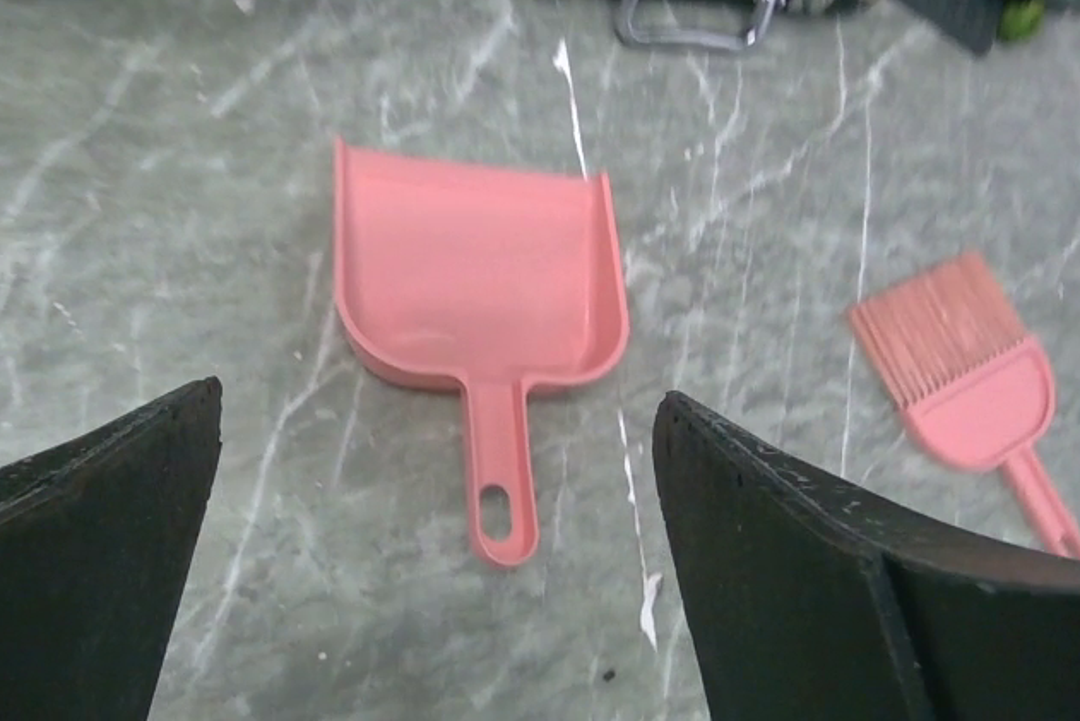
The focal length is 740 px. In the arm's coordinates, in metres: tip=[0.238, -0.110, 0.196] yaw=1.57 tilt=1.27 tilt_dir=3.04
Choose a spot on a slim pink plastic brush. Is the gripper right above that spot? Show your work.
Slim pink plastic brush: at (955, 353)
Going straight down, the gripper lands at: (322, 503)
Offset right in the picture ≈ 0.365 m
Offset up in the picture ≈ 0.101 m
Picture right, in the arm's axes = (cos(yaw), sin(yaw)) = (cos(1.57), sin(1.57)) = (0.001, 1.000)
Picture up, in the arm's axes = (-sin(yaw), cos(yaw)) = (-1.000, 0.001)
Move = offset right × picture right + offset up × picture up = 0.365 × (0.001, 1.000) + 0.101 × (-1.000, 0.001) = (-0.101, 0.365) m
Goal = tip + move = (0.238, -0.110) + (-0.101, 0.365) = (0.137, 0.255) m
Length of the move = √((-0.101)² + 0.365²) = 0.379 m
Lined up (within 0.02 m)? 0.379 ≥ 0.02, so no
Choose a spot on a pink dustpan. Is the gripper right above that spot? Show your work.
Pink dustpan: at (476, 249)
Going straight down, the gripper lands at: (322, 503)
Offset right in the picture ≈ 0.066 m
Offset up in the picture ≈ 0.127 m
Picture right, in the arm's axes = (cos(yaw), sin(yaw)) = (cos(1.57), sin(1.57)) = (0.001, 1.000)
Picture up, in the arm's axes = (-sin(yaw), cos(yaw)) = (-1.000, 0.001)
Move = offset right × picture right + offset up × picture up = 0.066 × (0.001, 1.000) + 0.127 × (-1.000, 0.001) = (-0.127, 0.066) m
Goal = tip + move = (0.238, -0.110) + (-0.127, 0.066) = (0.111, -0.044) m
Length of the move = √((-0.127)² + 0.066²) = 0.143 m
Lined up (within 0.02 m)? 0.143 ≥ 0.02, so no
